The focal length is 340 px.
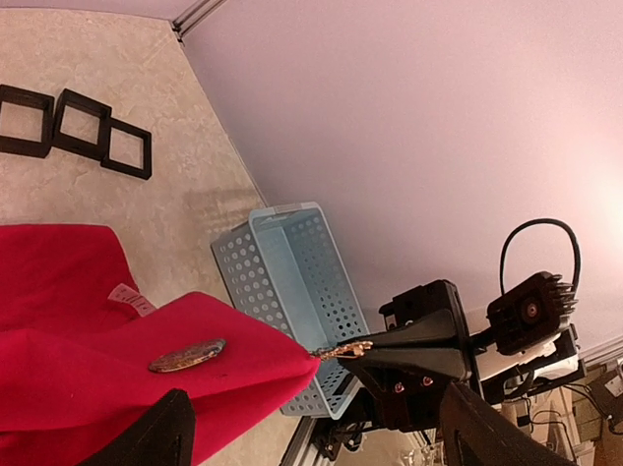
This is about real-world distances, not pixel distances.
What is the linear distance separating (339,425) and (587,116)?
2.202 feet

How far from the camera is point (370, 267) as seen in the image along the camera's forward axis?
65.6 cm

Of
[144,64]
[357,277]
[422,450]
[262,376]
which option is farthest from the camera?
[422,450]

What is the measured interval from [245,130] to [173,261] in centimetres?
34.5

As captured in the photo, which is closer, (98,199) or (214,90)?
(98,199)

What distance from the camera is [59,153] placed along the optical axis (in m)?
0.29

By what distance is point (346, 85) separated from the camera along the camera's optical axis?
0.56 metres

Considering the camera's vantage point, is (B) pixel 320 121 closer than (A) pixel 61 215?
No

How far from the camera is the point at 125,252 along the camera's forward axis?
33.8 centimetres

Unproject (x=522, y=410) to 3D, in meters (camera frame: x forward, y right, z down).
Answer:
(0.644, 0.505, 0.427)

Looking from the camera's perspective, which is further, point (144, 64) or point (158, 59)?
point (158, 59)

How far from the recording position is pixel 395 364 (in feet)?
0.56

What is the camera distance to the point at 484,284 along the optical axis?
1.941 ft

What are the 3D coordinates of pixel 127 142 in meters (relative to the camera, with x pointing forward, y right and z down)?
(0.384, -0.233, -0.115)

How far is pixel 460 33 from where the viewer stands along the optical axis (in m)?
0.46

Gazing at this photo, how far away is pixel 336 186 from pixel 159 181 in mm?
320

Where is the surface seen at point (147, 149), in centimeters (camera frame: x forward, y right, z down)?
(40.4, -21.3, -10.7)

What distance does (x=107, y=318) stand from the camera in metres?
0.28

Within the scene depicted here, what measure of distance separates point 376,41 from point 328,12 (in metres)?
0.10

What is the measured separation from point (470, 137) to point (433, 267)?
0.25 metres

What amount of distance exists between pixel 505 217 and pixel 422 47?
323 mm

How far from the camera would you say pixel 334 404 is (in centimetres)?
44.2

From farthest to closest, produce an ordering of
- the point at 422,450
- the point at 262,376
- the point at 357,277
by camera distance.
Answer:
the point at 422,450 > the point at 357,277 > the point at 262,376
